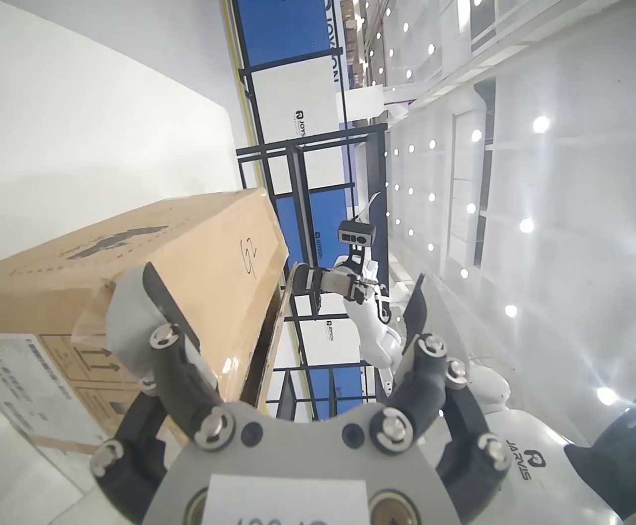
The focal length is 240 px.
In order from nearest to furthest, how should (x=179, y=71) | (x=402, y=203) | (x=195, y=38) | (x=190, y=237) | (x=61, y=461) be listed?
(x=190, y=237) → (x=61, y=461) → (x=179, y=71) → (x=195, y=38) → (x=402, y=203)

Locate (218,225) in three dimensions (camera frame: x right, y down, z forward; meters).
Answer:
(-0.069, -0.033, 0.190)

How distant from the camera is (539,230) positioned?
3854 millimetres

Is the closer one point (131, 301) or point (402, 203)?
point (131, 301)

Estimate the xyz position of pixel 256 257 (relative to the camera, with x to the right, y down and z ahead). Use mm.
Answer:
(-50, -10, 250)

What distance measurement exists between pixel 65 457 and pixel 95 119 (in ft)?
1.12

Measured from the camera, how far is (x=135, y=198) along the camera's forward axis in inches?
12.35

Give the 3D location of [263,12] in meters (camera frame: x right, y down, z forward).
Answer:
(-0.441, -2.783, 2.409)

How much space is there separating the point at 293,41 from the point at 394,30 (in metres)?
3.51

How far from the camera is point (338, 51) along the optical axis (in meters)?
2.50

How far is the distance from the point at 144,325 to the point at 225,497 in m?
0.06

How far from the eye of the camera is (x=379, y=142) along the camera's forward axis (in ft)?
2.77

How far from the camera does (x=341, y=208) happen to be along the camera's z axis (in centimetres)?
318.8

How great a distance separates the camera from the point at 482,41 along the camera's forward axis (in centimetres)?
368.0

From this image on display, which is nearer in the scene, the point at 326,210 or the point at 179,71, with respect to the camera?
the point at 179,71

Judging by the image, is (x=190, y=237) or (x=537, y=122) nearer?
(x=190, y=237)

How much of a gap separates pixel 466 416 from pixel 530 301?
5717 mm

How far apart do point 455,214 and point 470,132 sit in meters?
1.69

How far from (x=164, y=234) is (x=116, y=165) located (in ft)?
0.72

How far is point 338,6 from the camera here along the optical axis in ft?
7.66

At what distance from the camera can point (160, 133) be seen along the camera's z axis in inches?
14.72

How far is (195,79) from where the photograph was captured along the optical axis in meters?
1.67

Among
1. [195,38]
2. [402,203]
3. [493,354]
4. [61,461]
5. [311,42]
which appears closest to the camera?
[61,461]
